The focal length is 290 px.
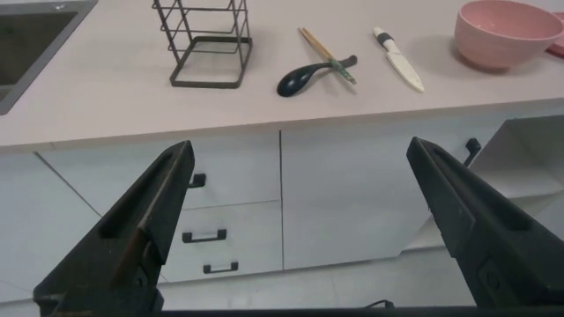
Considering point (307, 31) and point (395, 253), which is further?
point (395, 253)

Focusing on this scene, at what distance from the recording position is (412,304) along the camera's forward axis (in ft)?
3.333

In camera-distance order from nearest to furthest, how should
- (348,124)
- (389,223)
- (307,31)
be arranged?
(348,124), (307,31), (389,223)

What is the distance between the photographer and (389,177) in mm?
607

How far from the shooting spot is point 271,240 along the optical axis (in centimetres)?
79.3

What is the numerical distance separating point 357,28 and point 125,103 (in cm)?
48.9

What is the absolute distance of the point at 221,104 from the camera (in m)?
0.448

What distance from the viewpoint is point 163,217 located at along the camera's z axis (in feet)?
0.316

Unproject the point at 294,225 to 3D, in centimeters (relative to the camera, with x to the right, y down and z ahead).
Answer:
(3.5, 15.8, 73.3)

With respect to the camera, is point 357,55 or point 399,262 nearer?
point 357,55

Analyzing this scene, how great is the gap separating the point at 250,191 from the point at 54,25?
26.01 inches

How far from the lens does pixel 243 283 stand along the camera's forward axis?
1061 millimetres

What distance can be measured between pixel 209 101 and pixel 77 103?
212 mm

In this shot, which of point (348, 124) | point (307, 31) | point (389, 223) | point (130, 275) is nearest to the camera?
point (130, 275)

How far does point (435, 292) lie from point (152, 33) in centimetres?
118.1

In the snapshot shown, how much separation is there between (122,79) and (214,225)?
1.194 ft

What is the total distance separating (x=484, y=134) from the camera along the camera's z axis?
53.4cm

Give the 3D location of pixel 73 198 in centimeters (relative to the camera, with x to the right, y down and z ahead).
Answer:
(-38.4, 6.5, 53.6)

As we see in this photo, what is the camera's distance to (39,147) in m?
0.417

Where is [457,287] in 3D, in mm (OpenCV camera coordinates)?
(636, 446, 1038)

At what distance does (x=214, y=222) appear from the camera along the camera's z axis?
671mm

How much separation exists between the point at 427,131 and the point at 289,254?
566 millimetres

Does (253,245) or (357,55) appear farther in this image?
(253,245)
